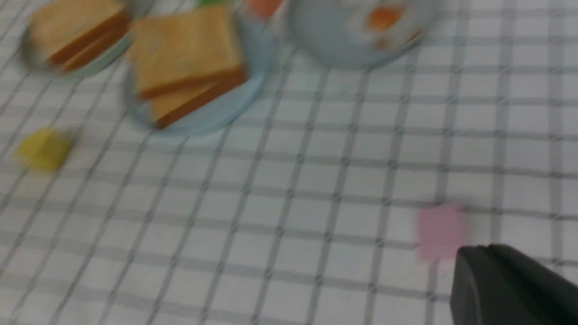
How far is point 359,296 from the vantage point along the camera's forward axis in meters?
0.377

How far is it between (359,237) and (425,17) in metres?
0.281

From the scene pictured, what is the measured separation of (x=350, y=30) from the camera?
543 millimetres

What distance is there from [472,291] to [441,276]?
303mm

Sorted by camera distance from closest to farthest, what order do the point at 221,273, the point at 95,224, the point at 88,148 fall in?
the point at 221,273 → the point at 95,224 → the point at 88,148

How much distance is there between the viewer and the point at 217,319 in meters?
0.395

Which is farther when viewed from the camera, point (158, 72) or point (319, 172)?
point (158, 72)

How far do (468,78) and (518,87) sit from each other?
0.049 m

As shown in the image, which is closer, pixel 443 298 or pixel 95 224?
pixel 443 298

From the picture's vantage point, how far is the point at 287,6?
0.579 metres

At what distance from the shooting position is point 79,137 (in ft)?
1.837

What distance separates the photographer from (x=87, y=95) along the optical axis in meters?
0.597

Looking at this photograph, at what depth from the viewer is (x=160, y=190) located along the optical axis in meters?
0.488

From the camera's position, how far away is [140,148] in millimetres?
527

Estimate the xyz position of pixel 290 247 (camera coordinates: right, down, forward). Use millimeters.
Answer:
(1, 79, 417)

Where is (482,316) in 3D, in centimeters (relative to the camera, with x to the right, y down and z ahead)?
(3.6, 2.9, 8.2)

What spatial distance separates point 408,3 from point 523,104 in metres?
0.188
